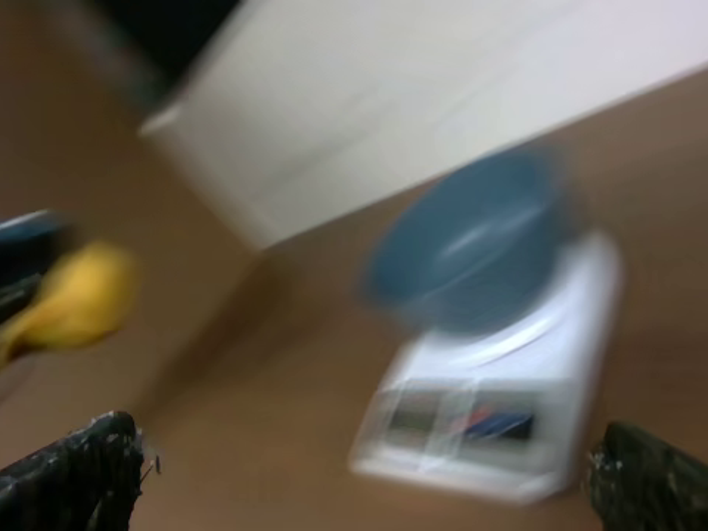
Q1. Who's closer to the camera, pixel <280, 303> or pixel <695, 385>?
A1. pixel <695, 385>

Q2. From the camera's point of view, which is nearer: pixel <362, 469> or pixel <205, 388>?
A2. pixel <362, 469>

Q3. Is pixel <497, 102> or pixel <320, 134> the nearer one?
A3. pixel <497, 102>

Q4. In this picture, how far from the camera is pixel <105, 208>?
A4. 96.2 cm

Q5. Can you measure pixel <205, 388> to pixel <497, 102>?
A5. 59.8 cm

